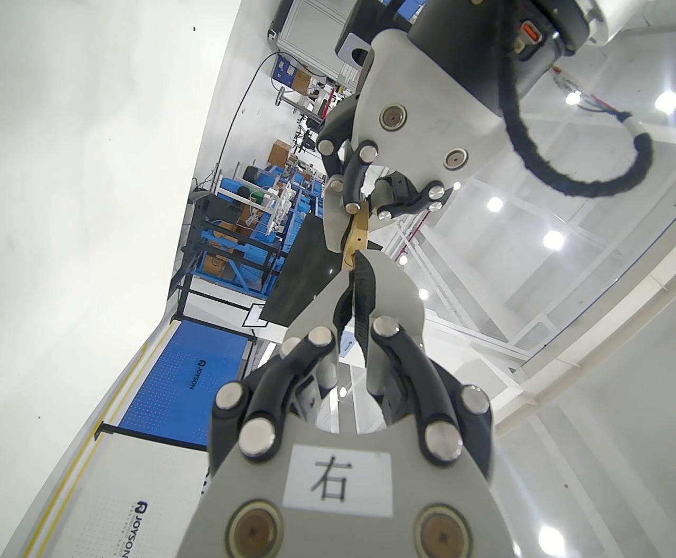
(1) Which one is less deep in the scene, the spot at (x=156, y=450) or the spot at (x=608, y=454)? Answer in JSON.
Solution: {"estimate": "spot at (x=156, y=450)"}
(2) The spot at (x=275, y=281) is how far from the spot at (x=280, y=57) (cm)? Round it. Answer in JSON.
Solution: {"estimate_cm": 267}
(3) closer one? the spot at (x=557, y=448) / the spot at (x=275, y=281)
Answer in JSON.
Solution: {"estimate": "spot at (x=275, y=281)"}
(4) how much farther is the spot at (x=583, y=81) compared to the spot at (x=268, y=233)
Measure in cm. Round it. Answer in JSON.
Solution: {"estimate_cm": 105}
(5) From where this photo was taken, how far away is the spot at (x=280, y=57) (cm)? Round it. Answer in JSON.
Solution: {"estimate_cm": 288}
